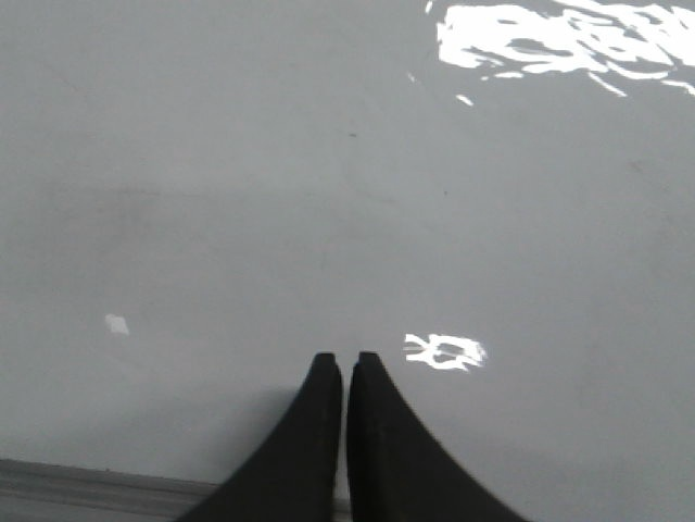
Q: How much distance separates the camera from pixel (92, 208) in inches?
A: 6.1
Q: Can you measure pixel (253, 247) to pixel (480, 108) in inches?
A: 3.0
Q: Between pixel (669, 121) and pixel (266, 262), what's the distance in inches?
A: 4.6
